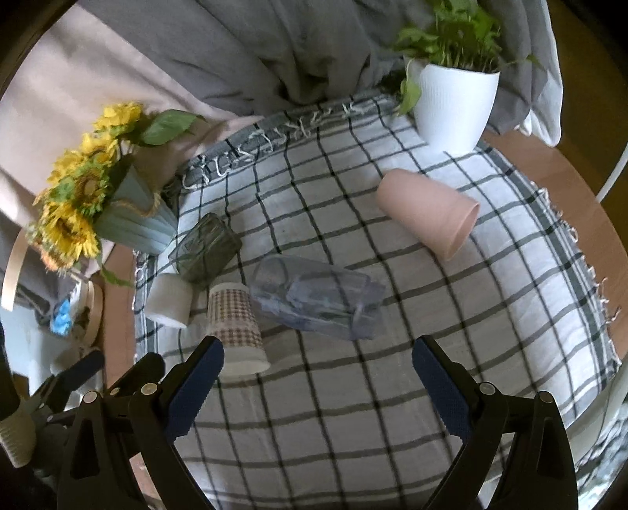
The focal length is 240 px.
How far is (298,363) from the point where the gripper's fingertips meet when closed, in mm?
145

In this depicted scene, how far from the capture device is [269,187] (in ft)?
1.239

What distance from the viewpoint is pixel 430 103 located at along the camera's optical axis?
249 millimetres

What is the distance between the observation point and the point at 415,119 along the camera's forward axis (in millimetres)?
327

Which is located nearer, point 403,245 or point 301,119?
point 403,245

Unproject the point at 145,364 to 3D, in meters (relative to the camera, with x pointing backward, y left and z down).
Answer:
(-0.115, 0.107, 0.059)

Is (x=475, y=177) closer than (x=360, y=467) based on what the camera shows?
No

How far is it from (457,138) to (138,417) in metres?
0.433

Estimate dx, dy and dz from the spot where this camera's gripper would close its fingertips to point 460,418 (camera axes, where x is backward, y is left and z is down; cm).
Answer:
(7.0, -4.7, 1.3)

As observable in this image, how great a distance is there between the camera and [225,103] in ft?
1.268

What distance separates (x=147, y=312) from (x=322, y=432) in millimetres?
266

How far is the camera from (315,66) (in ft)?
0.997

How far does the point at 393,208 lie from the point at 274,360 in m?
0.219

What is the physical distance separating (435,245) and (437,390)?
181 mm

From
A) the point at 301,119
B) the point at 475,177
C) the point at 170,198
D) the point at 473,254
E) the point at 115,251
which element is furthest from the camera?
the point at 115,251

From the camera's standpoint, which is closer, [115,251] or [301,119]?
[301,119]

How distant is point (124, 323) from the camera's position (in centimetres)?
36.8

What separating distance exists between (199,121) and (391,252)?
0.380m

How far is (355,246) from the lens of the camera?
0.294 m

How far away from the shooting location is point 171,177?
16.28 inches

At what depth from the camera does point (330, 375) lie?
0.791 feet

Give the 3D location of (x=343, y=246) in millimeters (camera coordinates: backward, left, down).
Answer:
(-298, -32, -29)

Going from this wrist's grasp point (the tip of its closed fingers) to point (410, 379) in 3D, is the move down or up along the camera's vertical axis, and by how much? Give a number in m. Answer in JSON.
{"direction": "down", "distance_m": 0.076}

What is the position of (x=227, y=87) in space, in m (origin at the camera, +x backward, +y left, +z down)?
(-0.342, 0.173, -0.349)

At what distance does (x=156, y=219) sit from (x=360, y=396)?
417 mm

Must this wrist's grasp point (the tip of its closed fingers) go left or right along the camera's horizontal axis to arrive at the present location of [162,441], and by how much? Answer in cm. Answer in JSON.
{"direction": "left", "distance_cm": 4.3}

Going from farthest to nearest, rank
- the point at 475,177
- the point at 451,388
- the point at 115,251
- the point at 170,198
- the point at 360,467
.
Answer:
the point at 115,251
the point at 170,198
the point at 475,177
the point at 360,467
the point at 451,388
